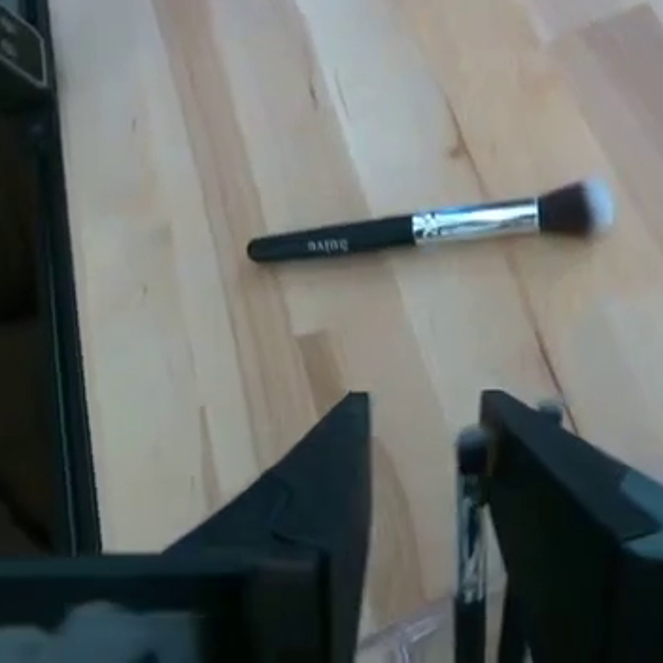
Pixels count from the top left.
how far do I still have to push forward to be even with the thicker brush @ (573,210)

About 119 millimetres.

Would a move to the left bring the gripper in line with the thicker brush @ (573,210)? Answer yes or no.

No.

